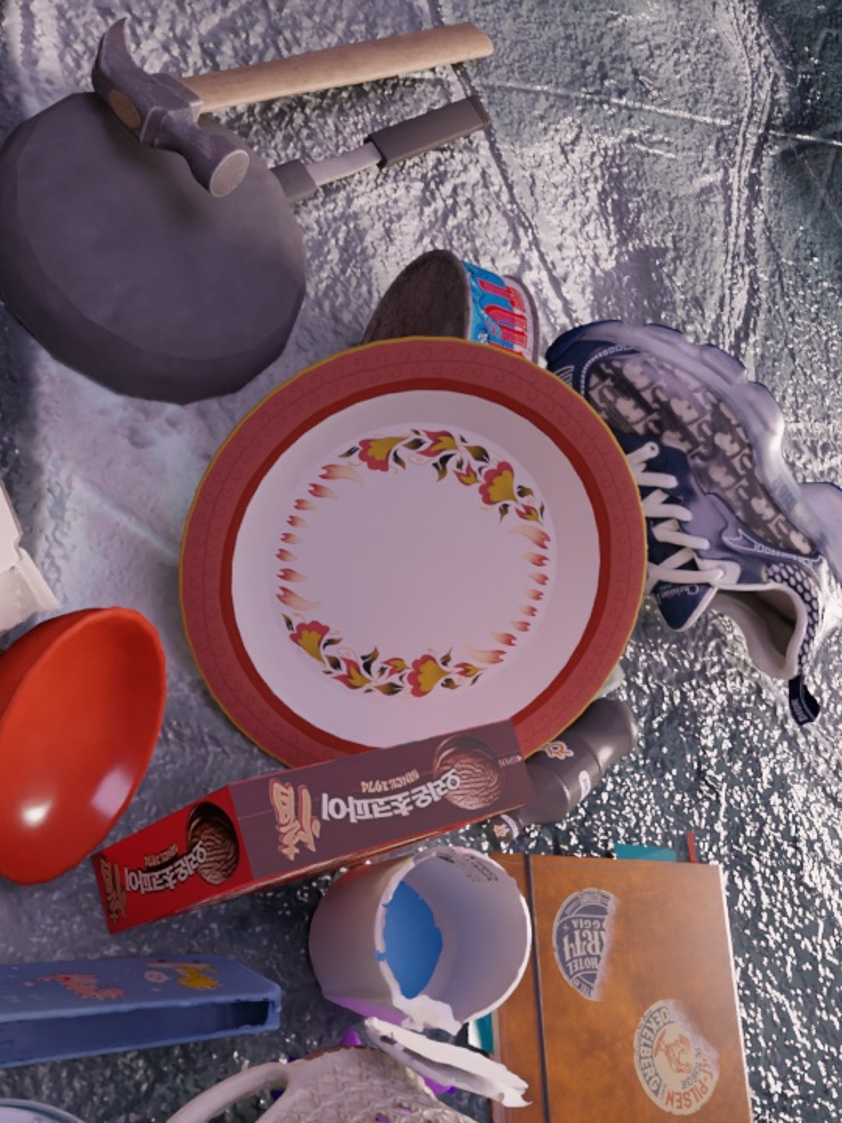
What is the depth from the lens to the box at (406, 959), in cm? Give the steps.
Opposite edges: (434, 846), (434, 1086)
Physical span parallel to the image plane: about 10.4 cm
Span in pixels = 1086 - 846 = 240 px
Focal length: about 1430 px
Depth = focal length * physical span / span in pixels = 1430 * 10.4 / 240 = 62.0 cm
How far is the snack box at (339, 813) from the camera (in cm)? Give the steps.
Opposite edges: (95, 880), (524, 756)
Physical span parallel to the image plane: about 19.2 cm
Span in pixels = sqrt((524 - 95)^2 + (880 - 756)^2) = 447 px
Depth = focal length * physical span / span in pixels = 1430 * 19.2 / 447 = 61.4 cm
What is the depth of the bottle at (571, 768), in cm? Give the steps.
Opposite edges: (493, 833), (631, 710)
Physical span parallel to the image plane: about 9.9 cm
Span in pixels = sqrt((631 - 493)^2 + (833 - 710)^2) = 185 px
Depth = focal length * physical span / span in pixels = 1430 * 9.9 / 185 = 76.5 cm
